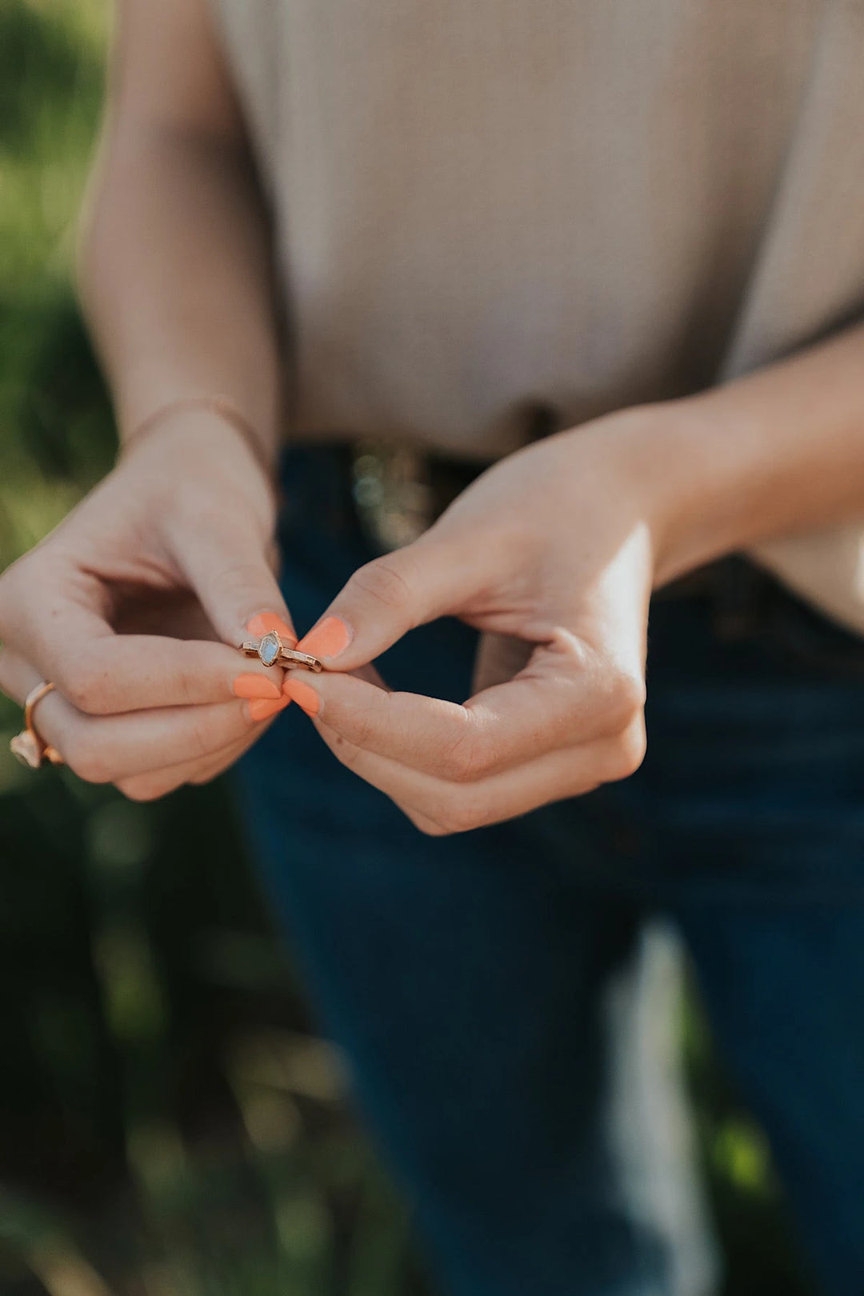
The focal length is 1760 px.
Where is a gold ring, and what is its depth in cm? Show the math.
Position in the image: (278, 654)
Edges: (242, 643), (322, 665)
Apparent size = sqrt((322 - 242)**2 + (665 - 643)**2) = 83 px
Real size ~ 2.0 cm
Depth = focal length * real size / apparent size = 1760 * 2.0 / 83 = 42.4 cm
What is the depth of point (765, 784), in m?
0.531
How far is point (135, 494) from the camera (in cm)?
47.7
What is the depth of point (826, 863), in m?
0.526
